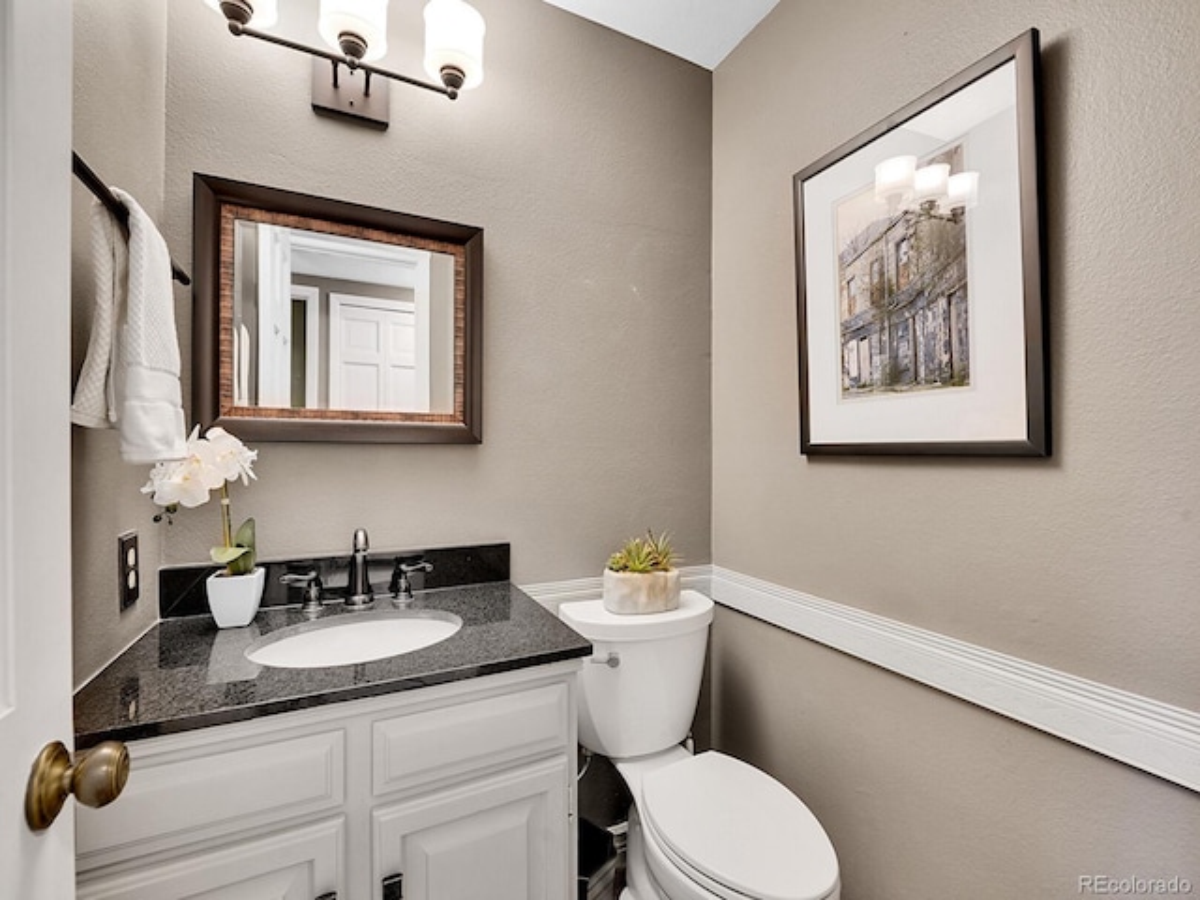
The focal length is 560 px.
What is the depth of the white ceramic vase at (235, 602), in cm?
117.0
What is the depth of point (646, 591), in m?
1.437
